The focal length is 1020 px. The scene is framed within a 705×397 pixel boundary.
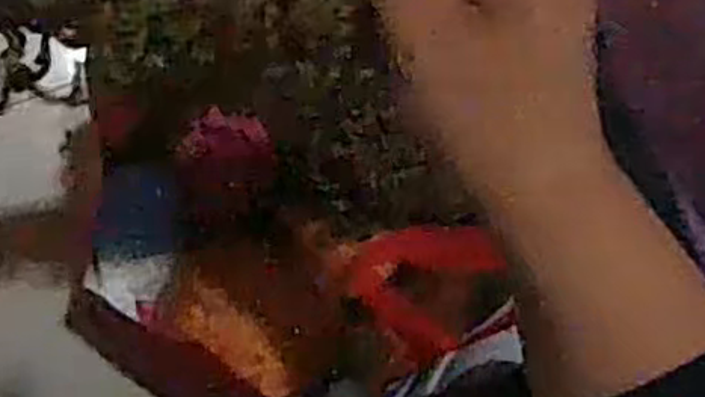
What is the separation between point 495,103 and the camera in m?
0.294

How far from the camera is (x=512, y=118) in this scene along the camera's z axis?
294mm

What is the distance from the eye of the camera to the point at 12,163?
706 mm

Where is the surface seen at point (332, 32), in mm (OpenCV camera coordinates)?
(-6, -48, 295)

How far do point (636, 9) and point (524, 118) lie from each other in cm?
33.3

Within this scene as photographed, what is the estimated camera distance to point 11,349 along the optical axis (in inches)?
27.95

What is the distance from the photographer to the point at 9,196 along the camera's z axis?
2.320 ft

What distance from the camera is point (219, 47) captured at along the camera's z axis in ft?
0.979

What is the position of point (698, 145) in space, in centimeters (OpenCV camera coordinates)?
(18.8, -2.9, 57.7)

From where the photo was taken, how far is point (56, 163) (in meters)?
0.714

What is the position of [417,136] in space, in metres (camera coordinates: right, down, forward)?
(0.019, -0.018, 0.303)

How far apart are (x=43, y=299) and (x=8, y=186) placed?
85 mm

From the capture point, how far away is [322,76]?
30.3 centimetres

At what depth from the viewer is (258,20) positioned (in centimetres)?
29.4
